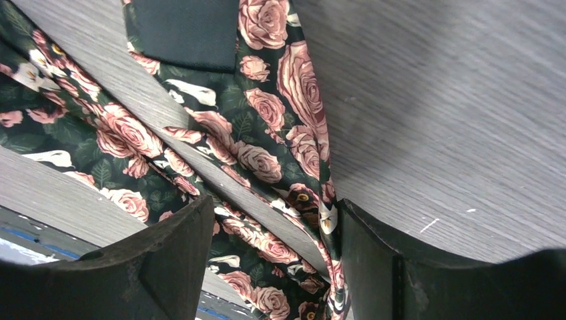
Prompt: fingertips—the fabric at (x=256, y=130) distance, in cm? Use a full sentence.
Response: The distance from the fingertips to the fabric at (x=256, y=130) is 3.6cm.

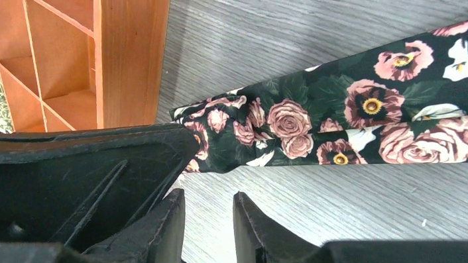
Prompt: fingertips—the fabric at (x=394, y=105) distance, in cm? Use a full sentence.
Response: The distance from the fingertips to the fabric at (x=394, y=105) is 9.2cm.

